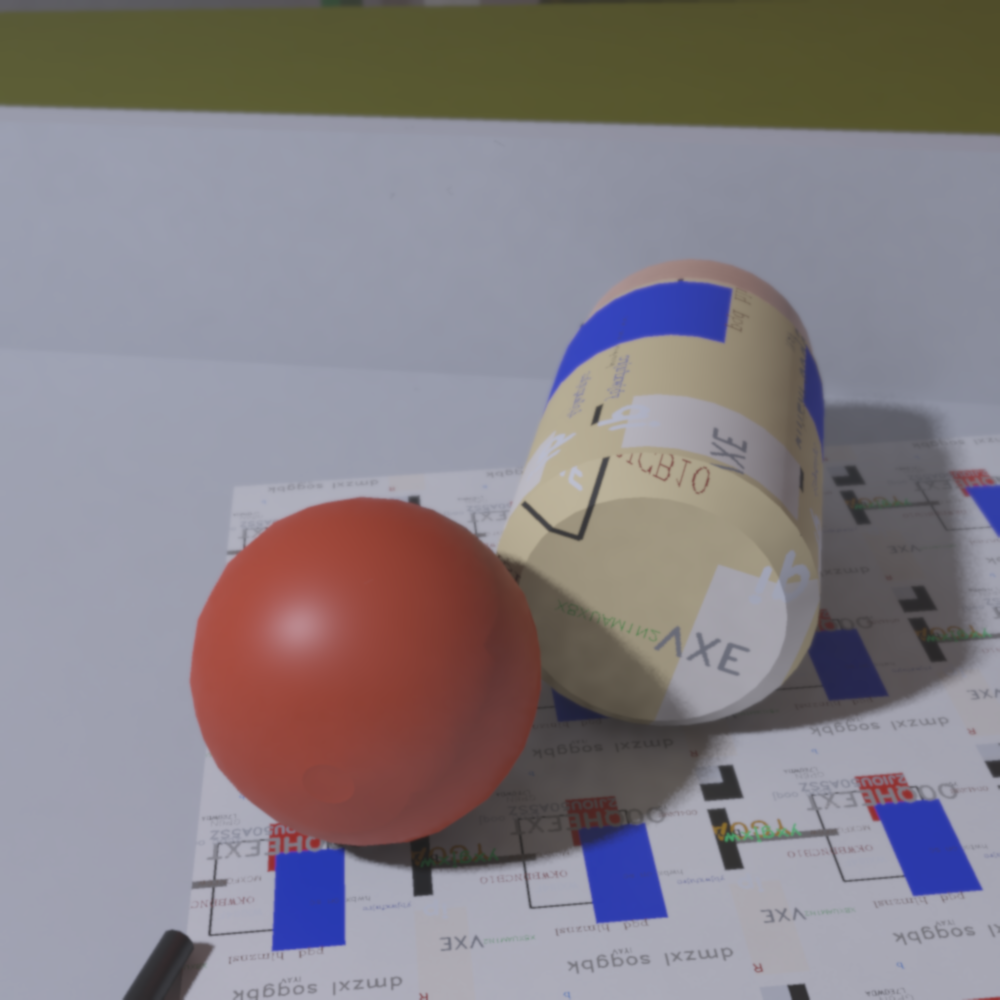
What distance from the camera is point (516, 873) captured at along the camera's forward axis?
0.295 meters

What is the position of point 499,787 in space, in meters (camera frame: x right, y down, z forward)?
(0.000, 0.056, 0.316)

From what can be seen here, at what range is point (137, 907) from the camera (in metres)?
0.291

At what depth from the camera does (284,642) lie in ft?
0.879

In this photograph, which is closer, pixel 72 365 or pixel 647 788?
pixel 647 788

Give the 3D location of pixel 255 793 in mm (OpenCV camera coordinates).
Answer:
(-43, 51, 282)

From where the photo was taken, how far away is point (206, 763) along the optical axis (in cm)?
32.4

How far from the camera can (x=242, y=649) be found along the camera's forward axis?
272 millimetres

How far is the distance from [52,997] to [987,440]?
0.278 meters

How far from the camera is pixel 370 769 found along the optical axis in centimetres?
27.0

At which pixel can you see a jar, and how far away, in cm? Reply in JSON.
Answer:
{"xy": [675, 499], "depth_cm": 29.6}

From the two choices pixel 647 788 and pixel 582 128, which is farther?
pixel 582 128

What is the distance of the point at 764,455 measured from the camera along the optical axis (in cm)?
31.0

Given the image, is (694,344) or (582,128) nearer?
(694,344)

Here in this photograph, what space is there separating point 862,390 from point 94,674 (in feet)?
0.742

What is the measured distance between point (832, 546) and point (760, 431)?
80 millimetres

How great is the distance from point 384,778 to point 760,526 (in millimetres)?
84

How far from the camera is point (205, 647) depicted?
280 mm
